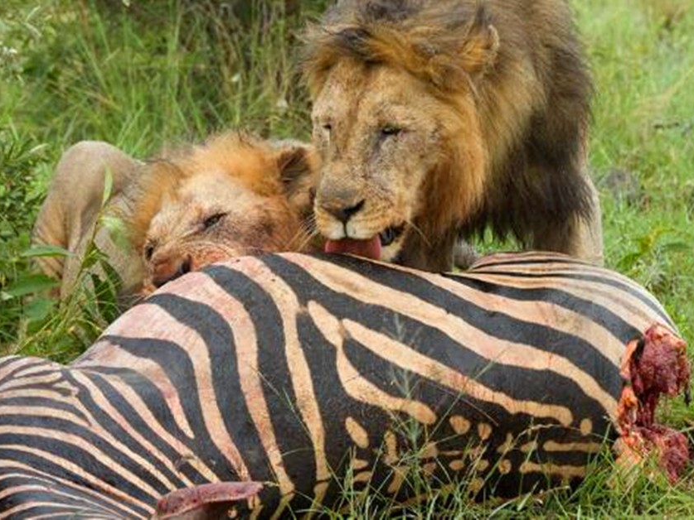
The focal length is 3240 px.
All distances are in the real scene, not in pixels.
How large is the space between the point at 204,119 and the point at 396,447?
651 centimetres

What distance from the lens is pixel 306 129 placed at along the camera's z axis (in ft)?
39.1

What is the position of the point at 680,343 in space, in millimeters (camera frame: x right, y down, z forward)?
(668, 167, 6495)

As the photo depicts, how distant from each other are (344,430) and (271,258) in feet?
1.95

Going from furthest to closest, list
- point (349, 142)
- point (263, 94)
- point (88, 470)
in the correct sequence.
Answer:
point (263, 94)
point (349, 142)
point (88, 470)

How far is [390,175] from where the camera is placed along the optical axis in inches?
288

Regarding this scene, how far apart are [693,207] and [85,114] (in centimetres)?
246

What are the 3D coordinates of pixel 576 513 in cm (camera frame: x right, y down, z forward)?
(46, 51, 648)

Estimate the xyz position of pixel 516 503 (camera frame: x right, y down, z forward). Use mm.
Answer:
(329, 474, 6310)

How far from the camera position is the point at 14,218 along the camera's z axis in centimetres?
903

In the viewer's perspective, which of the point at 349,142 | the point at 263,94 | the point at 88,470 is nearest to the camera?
the point at 88,470

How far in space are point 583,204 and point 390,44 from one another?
128 centimetres

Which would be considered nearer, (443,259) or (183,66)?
(443,259)

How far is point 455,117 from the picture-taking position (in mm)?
7588

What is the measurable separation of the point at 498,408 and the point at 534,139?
2227 millimetres

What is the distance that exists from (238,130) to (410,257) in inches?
43.2

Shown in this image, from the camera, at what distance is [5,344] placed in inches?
336

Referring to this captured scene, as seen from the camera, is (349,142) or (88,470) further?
(349,142)

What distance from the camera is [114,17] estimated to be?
42.2 feet

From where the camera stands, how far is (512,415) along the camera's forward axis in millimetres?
6127

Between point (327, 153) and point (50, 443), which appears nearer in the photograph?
point (50, 443)

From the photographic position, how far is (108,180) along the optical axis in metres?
8.02

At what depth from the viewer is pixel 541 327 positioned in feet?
20.7
